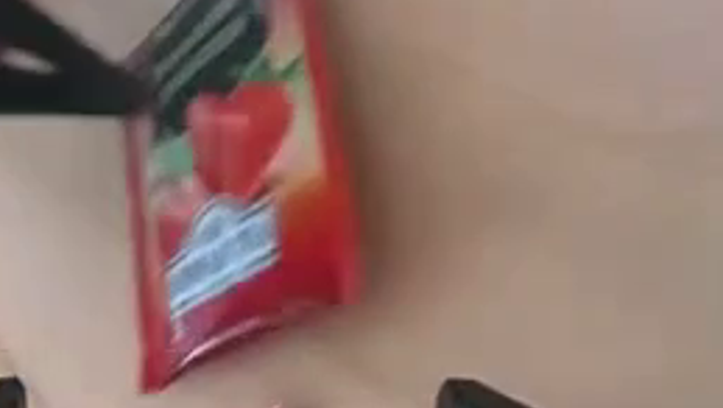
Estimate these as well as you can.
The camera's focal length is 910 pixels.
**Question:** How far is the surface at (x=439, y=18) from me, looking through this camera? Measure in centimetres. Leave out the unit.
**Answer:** 14.5

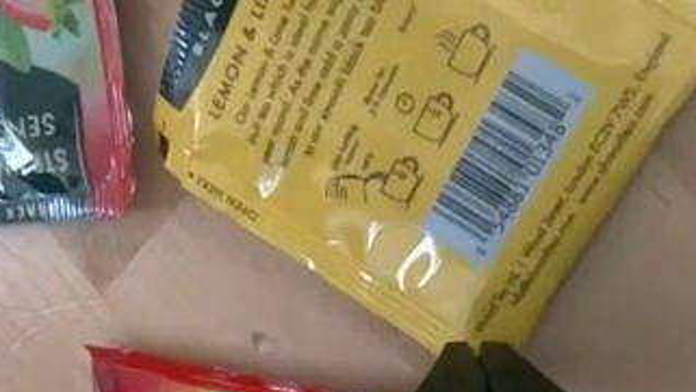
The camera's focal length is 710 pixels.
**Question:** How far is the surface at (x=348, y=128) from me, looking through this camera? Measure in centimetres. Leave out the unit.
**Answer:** 11.1

